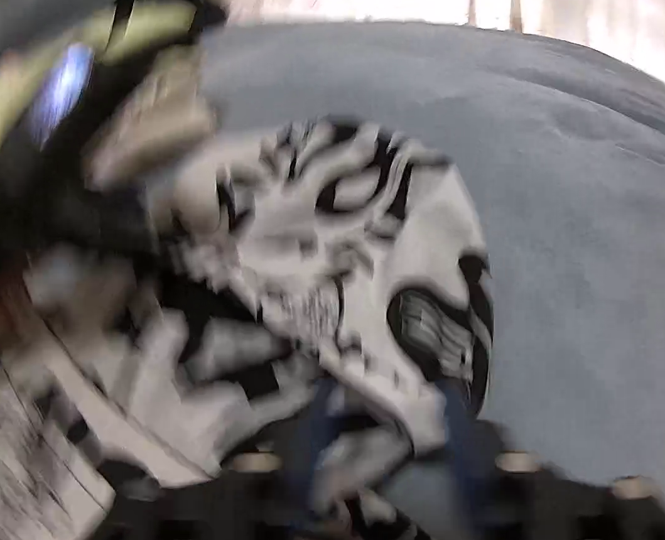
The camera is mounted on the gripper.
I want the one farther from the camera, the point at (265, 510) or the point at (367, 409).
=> point at (367, 409)
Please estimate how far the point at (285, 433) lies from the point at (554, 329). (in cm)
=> 16.8
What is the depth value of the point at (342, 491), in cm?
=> 14.1
